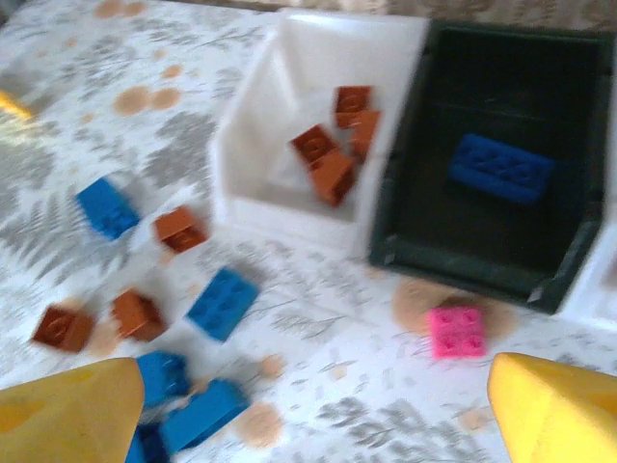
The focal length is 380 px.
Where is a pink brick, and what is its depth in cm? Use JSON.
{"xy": [458, 331], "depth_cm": 24.0}
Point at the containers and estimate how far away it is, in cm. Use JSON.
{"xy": [290, 220], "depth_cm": 26.9}
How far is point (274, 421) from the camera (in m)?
0.257
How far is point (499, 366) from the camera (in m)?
0.089
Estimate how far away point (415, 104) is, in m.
0.244
